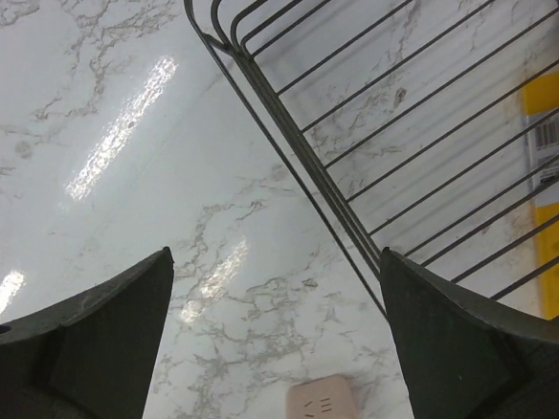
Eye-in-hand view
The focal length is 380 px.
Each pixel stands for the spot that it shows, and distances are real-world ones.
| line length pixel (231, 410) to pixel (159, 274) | 261 millimeters. |
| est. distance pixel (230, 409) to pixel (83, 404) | 292 millimeters. |
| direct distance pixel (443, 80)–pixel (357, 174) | 93 millimeters. |
